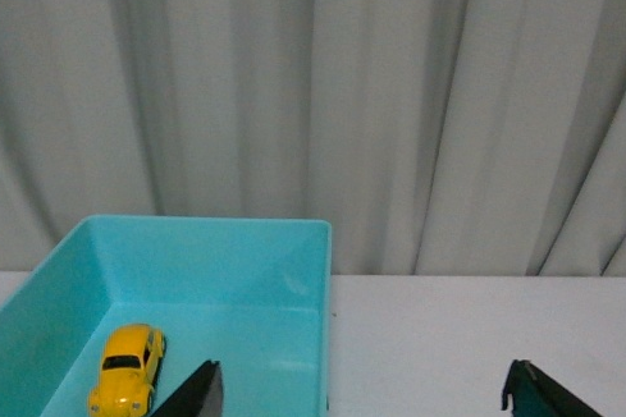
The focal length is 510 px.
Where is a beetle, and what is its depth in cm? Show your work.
Pixel: (128, 374)
Edges: (100, 367), (154, 381)
Apparent size = √((154 − 100)² + (381 − 367)²) = 56 px
Real size ≈ 4.4 cm
Distance from the camera = focal length × real size / apparent size = 510 × 4.4 / 56 = 40.1 cm
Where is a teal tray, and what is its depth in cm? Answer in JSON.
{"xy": [287, 246], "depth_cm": 49.4}
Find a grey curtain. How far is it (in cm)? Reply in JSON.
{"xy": [414, 96], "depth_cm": 47.0}
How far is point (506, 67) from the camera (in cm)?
44.3
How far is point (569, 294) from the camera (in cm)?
56.6
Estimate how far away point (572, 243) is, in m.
0.564
